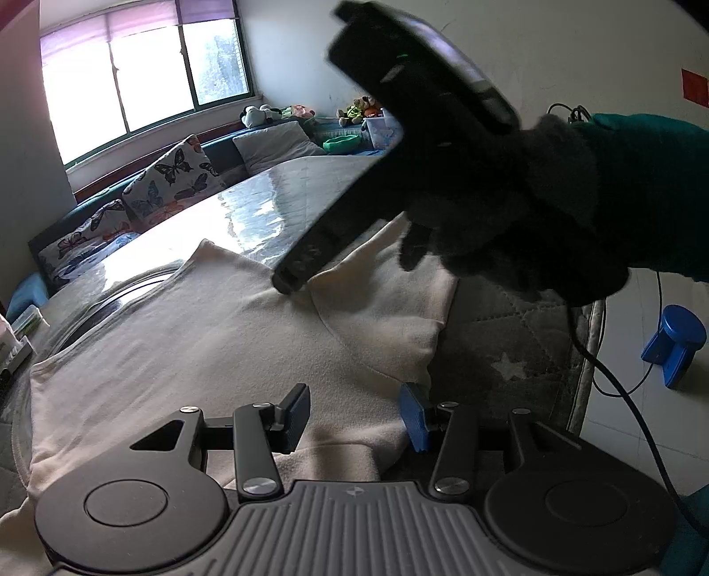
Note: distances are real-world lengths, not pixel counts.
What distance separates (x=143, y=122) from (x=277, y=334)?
307.0 cm

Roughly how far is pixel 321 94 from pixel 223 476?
300.8 centimetres

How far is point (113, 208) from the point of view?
146.2cm

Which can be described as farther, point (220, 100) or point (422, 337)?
point (220, 100)

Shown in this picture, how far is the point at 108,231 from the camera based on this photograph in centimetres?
143.5

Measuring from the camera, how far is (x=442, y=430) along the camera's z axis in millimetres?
97

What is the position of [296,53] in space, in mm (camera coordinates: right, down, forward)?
(-536, -2303, 2233)

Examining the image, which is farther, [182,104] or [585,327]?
[182,104]

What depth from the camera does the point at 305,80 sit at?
2.378 meters

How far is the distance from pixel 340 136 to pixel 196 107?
59.28 inches

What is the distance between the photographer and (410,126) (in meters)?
0.110

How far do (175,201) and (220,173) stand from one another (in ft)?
1.453

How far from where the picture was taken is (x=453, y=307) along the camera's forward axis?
230 mm

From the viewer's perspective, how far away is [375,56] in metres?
0.095

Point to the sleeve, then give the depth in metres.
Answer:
[381,306], 0.234 metres

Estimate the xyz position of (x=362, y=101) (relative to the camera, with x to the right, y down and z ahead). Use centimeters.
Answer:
(4.5, -160.7, 214.8)

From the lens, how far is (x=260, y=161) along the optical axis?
6.956 ft

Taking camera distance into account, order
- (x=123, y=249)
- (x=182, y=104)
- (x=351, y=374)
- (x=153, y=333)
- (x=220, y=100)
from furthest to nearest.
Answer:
1. (x=220, y=100)
2. (x=182, y=104)
3. (x=123, y=249)
4. (x=153, y=333)
5. (x=351, y=374)
